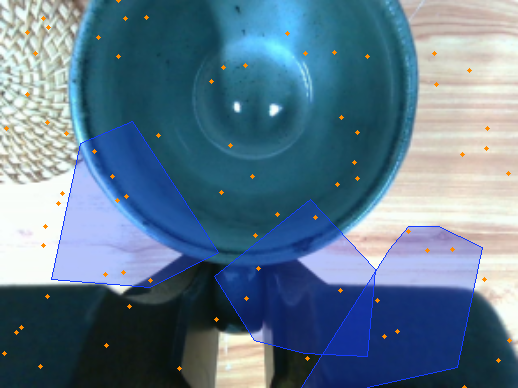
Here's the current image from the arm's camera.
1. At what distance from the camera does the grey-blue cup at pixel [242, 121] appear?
12.1 cm
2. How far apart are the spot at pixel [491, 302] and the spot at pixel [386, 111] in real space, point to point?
23.2 cm
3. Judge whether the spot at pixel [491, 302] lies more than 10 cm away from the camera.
Yes
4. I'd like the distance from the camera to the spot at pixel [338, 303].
3.2 cm
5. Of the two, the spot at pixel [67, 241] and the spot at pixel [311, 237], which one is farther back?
The spot at pixel [67, 241]
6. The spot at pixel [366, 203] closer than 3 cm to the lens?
No
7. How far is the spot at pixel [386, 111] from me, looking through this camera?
8.6 cm
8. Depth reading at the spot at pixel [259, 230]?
9.2 cm
